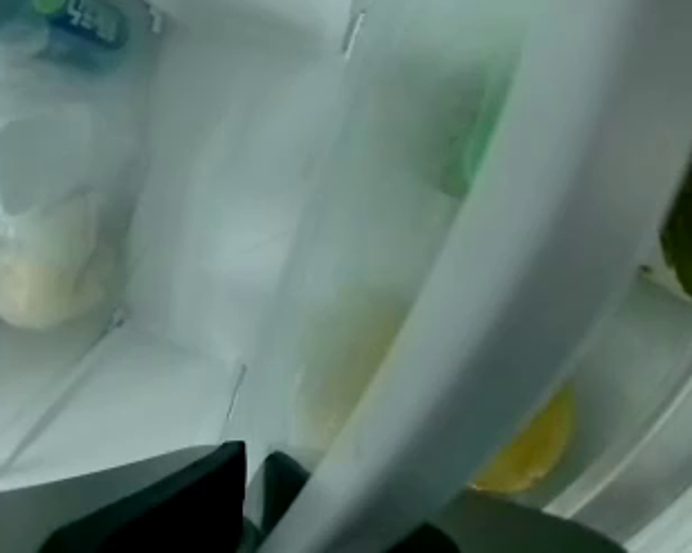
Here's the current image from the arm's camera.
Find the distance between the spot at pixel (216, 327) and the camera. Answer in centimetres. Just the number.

41.9

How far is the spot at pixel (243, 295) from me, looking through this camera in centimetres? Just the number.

40.3

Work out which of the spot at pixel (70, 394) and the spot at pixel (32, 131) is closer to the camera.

spot at pixel (32, 131)

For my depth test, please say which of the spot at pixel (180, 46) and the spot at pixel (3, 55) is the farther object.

spot at pixel (180, 46)

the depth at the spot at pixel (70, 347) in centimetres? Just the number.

32.1

